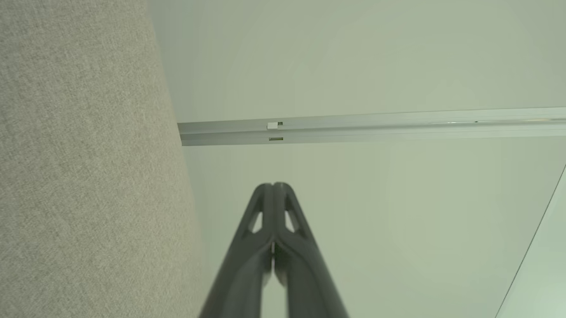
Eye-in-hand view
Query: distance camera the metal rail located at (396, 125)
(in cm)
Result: The depth is 75.1 centimeters.
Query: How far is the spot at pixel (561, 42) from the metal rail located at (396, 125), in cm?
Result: Somewhere around 37.1 centimeters.
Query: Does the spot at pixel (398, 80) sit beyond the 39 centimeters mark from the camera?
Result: Yes.
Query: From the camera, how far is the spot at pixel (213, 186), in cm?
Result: I'd say 84.3 centimeters.
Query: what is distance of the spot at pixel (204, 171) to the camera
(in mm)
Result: Roughly 819 millimeters from the viewpoint.
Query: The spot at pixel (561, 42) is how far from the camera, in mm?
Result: I'd estimate 673 millimeters.
